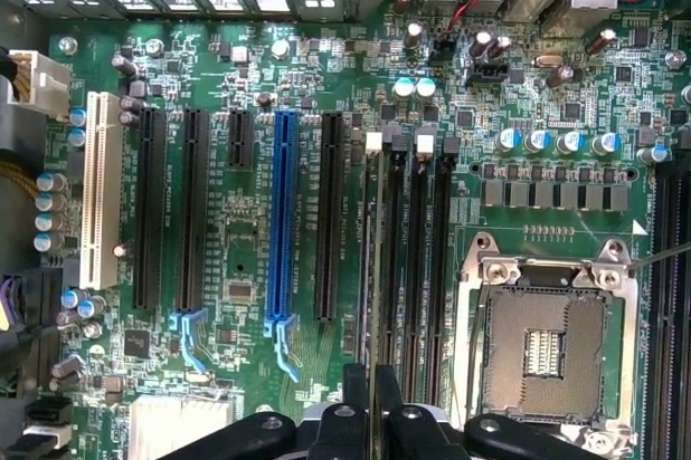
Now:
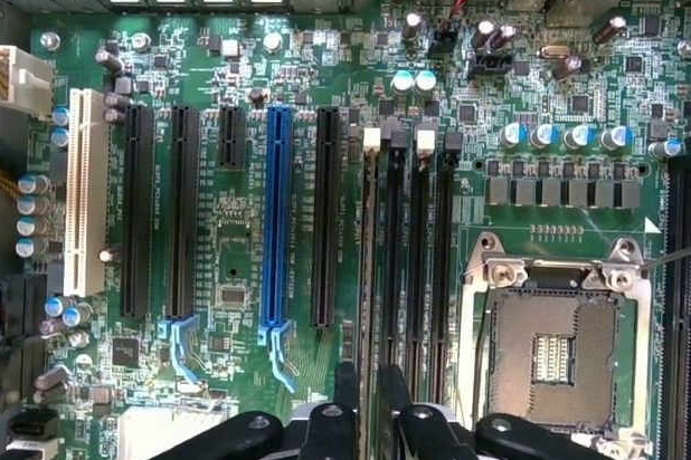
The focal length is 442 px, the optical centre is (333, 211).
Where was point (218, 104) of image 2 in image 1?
[228, 107]
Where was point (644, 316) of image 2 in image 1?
[631, 313]
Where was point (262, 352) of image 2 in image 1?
[267, 344]
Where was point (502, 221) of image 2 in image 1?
[497, 222]
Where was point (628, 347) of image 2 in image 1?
[616, 343]
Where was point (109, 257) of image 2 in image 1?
[122, 252]
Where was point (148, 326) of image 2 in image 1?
[158, 318]
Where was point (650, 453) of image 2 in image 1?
[635, 443]
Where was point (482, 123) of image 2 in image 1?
[479, 128]
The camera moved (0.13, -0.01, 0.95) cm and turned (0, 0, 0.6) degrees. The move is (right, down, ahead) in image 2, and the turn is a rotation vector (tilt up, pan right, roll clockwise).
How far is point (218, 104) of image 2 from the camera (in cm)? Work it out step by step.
Match in image 1: (228, 107)
Lens distortion: small
Corrected for the turn = (228, 107) rotated by (0, 0, -0.6) degrees = (227, 108)
Shift in x = 227 − 218 = 9 px, too small to triangulate
Depth ≈ 19.1 cm
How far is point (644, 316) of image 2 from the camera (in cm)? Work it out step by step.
Match in image 1: (631, 313)
Lens distortion: small
Corrected for the turn = (631, 313) rotated by (0, 0, -0.6) degrees = (632, 310)
Shift in x = 632 − 644 = -12 px
Pixels from centre = 632 − 333 = 299 px
Depth = (focal length × move right − pixels from centre × move ahead) ÷ shift = (442 × 0.13 − 299 × 0.95) ÷ (-12) = (57.46 − 284.05) ÷ (-12) = -226.59 ÷ (-12) = 18.9 cm
